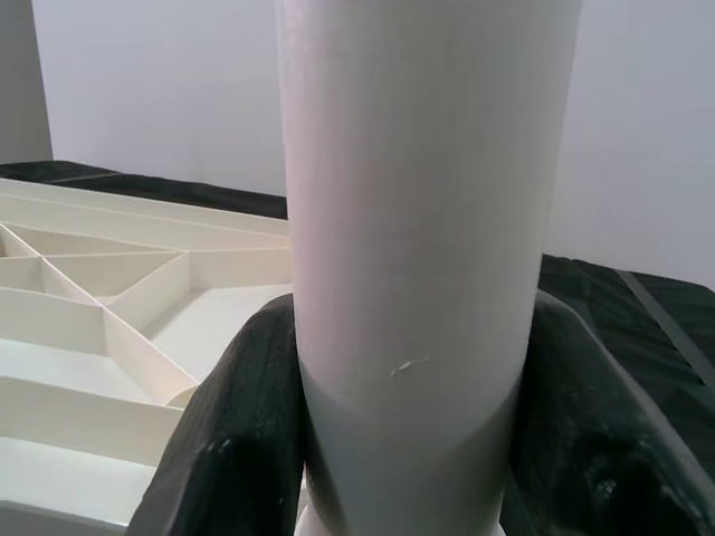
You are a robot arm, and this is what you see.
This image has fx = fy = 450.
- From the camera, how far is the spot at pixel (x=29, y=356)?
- Roughly 25.8 centimetres.
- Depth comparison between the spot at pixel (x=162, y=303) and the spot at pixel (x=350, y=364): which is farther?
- The spot at pixel (x=162, y=303).
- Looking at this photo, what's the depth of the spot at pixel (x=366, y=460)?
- Roughly 6.5 centimetres.
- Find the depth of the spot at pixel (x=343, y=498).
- Roughly 6.9 centimetres.
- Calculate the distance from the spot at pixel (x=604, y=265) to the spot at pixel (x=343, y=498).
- Roughly 57.4 centimetres.
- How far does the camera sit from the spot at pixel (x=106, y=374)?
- Roughly 25.2 centimetres.
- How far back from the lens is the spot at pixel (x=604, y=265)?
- Roughly 55.3 centimetres.
